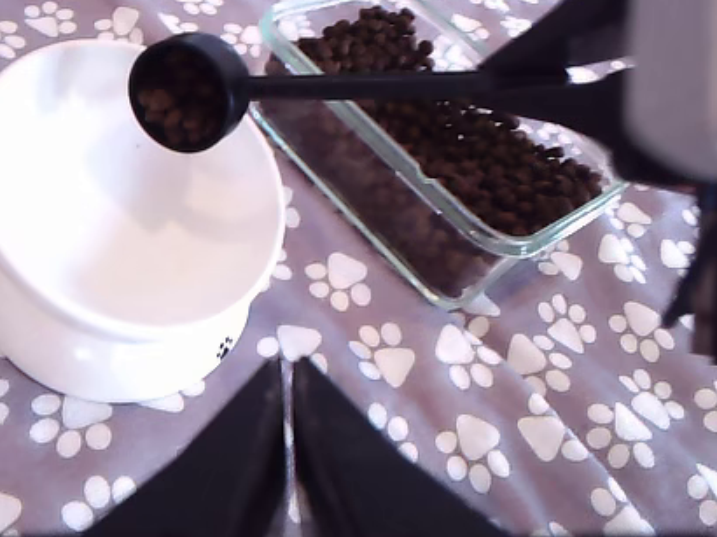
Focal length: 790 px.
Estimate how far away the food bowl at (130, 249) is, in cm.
32.8
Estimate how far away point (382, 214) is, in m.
0.391
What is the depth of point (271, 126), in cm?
43.5
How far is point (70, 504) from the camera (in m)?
0.295
